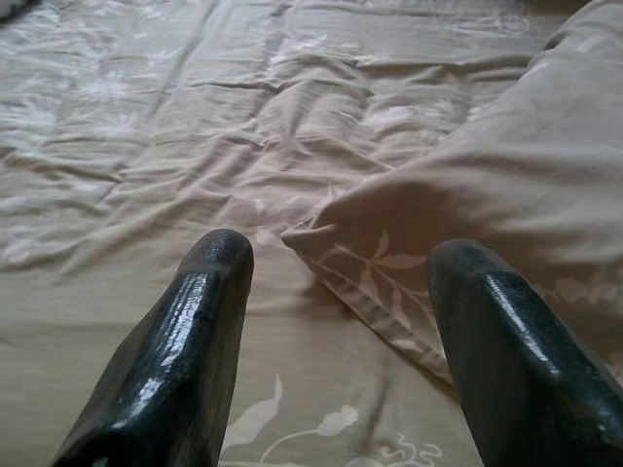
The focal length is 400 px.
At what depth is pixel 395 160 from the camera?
0.49 m

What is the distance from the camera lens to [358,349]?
335 millimetres

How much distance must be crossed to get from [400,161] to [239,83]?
0.29 meters

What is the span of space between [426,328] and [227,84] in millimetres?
474

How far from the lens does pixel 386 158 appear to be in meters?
0.49

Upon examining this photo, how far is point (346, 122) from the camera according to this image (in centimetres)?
54.1

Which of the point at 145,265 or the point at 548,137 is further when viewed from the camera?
the point at 145,265

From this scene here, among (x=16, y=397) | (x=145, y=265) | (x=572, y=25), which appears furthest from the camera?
(x=572, y=25)

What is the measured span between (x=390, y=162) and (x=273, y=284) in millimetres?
221

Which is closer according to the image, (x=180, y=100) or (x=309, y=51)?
(x=180, y=100)

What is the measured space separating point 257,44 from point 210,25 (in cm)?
12.0

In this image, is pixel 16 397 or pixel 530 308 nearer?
pixel 530 308

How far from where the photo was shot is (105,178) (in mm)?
468

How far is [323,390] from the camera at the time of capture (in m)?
0.31

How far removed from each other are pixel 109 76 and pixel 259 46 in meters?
0.25

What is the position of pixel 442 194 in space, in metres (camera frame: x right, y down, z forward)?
(0.100, -0.034, 0.311)

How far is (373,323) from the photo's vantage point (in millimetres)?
346

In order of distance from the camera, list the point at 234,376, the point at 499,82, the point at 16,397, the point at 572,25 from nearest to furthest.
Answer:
1. the point at 234,376
2. the point at 16,397
3. the point at 572,25
4. the point at 499,82

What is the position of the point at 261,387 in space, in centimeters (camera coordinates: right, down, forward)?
(-4.4, 12.1, 31.3)

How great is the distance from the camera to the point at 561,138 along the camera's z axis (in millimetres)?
334

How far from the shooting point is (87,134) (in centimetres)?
52.4

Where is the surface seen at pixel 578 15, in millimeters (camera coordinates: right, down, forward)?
(376, -319, 556)

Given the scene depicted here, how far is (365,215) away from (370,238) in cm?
2.2
